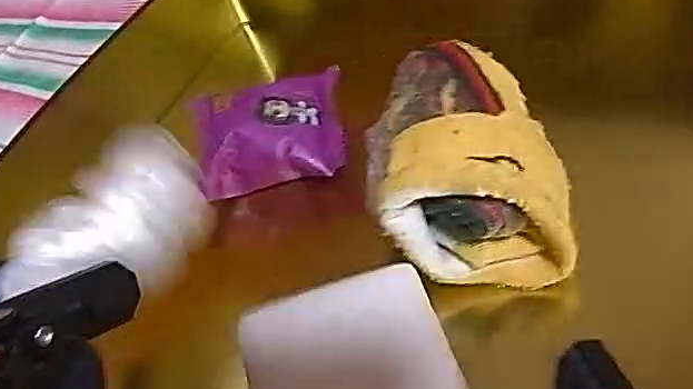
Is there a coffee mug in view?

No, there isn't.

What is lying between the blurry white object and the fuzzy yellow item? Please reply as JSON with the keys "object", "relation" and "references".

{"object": "purple packet", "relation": "between", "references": ["blurry white object", "fuzzy yellow item"]}

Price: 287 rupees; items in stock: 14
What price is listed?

287 rupees

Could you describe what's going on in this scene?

Several things lie on a shiny, golden-brown surface, including a purple packet, a fuzzy yellow item with clear plastic around part of it, and a pale block-like object at the bottom. A blurry, whitish, shiny object is on the left, and a striped fabric or mat shows in the top left corner. Dark gripper parts are visible at the lower edges.

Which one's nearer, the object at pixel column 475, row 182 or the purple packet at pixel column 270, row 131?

the object at pixel column 475, row 182

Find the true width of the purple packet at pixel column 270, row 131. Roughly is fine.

about 2 inches

